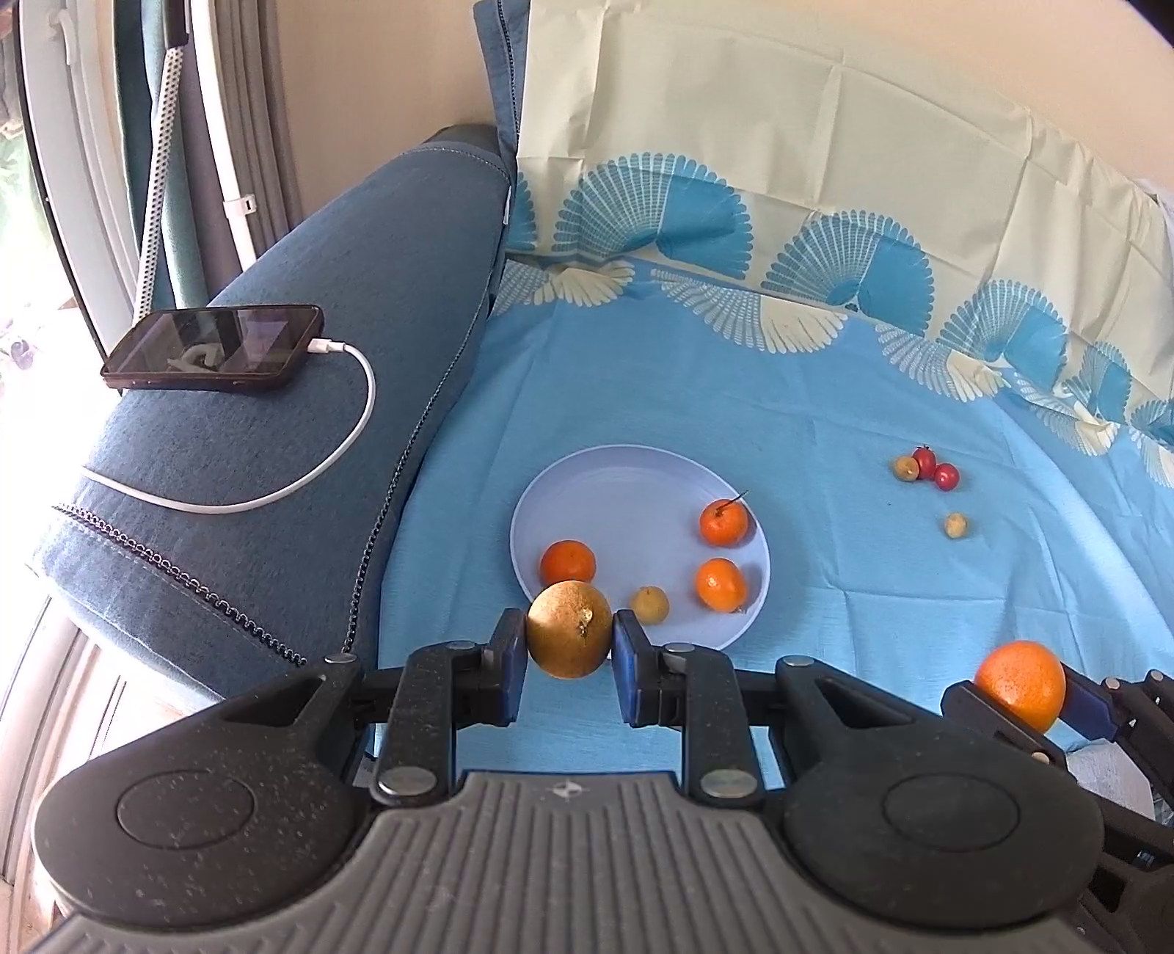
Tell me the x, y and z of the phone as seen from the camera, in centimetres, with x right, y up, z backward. (-20.0, 9.0, -28.8)
